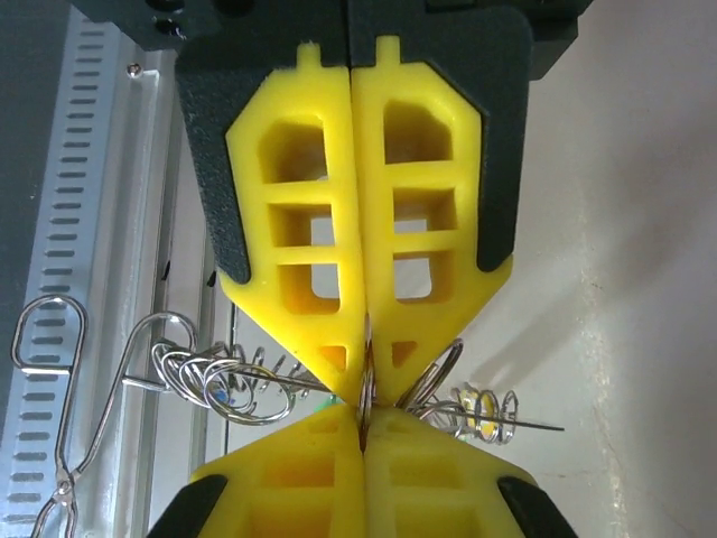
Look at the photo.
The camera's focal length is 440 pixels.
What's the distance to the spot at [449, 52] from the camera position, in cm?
Maybe 6.6 centimetres.
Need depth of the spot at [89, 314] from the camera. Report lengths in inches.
10.6 inches, roughly.
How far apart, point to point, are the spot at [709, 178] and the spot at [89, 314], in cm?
Around 41.4 centimetres.
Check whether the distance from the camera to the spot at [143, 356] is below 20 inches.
yes
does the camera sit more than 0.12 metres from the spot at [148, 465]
yes
